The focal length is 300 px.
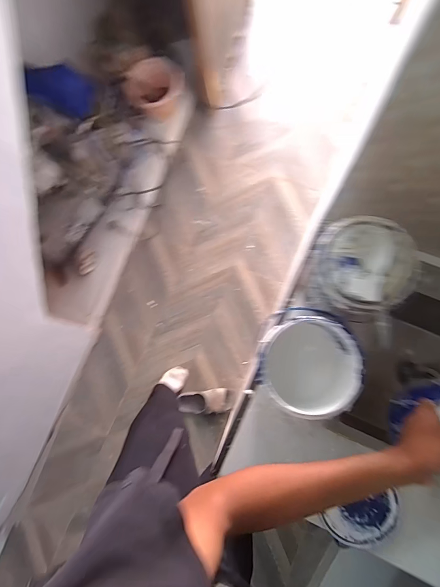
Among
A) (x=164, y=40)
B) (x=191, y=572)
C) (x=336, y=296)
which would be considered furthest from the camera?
(x=164, y=40)

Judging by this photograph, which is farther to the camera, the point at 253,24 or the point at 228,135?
the point at 253,24

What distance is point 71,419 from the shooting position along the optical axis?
4.771ft

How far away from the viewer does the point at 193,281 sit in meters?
1.570

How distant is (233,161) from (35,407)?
5.056ft

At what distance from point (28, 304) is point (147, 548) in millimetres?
1010

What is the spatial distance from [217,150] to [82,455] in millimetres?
1721

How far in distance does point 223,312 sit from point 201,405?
1.525ft

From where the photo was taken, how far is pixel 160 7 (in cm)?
174.0

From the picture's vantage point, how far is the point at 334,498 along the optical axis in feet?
1.113

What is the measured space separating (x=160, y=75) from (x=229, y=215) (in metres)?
0.704

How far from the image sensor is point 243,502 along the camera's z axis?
1.089ft

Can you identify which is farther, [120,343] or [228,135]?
[228,135]

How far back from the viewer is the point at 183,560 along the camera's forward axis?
222 mm

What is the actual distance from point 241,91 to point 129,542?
2.008 meters

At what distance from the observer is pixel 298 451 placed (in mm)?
593

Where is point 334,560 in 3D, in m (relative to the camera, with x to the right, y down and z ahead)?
(0.498, 1.158, 1.208)

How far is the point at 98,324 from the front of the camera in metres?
1.518

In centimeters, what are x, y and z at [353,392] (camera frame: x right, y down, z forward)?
(20.0, 15.1, 44.1)

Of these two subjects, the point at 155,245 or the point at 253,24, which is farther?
the point at 253,24

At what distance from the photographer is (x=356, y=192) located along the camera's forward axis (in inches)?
22.68

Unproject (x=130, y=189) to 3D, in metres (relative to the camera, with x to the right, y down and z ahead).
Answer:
(-0.445, -0.507, 1.574)

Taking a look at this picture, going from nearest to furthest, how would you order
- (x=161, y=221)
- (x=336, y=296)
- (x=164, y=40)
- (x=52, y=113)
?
1. (x=336, y=296)
2. (x=52, y=113)
3. (x=161, y=221)
4. (x=164, y=40)
